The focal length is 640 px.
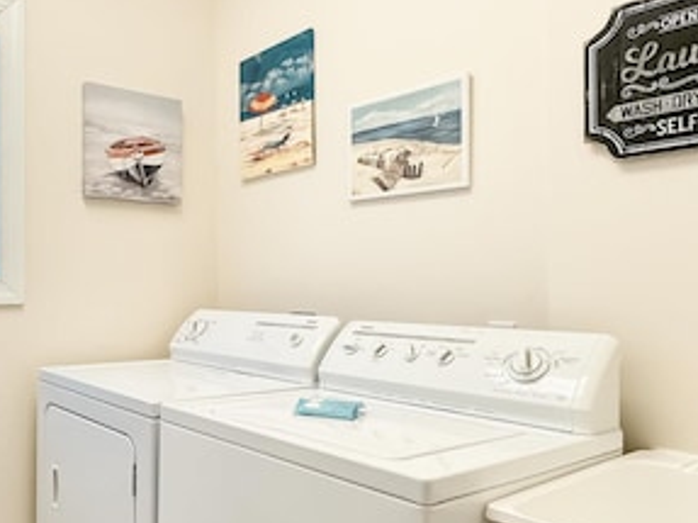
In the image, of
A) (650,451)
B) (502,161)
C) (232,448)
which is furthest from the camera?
(502,161)

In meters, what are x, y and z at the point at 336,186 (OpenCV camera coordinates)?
(-0.07, -0.25, 2.26)

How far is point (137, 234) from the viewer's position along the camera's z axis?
2.38 meters

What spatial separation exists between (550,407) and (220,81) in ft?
6.25

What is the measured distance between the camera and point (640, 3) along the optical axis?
168 centimetres

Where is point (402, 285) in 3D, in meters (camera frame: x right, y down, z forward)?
(0.14, 0.08, 2.07)

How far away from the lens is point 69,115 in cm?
220

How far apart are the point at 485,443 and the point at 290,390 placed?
65 cm

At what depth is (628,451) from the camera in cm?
162

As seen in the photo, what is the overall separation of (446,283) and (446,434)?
2.35 ft

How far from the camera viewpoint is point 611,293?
168 centimetres

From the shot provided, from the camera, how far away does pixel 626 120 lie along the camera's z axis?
167 cm

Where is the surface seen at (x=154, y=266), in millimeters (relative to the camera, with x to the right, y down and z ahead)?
(-772, 16, 2424)

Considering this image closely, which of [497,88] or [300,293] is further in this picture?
[300,293]

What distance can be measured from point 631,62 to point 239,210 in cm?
140

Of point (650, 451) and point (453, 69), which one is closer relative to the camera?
point (650, 451)

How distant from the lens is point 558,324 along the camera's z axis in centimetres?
174

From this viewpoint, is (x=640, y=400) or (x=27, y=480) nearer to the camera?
(x=640, y=400)

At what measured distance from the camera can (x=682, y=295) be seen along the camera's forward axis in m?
1.59

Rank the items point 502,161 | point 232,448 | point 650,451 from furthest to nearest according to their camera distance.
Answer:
1. point 502,161
2. point 650,451
3. point 232,448

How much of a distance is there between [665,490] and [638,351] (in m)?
0.36

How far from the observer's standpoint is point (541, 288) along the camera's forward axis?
1.80 m

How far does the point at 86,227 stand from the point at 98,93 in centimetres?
50
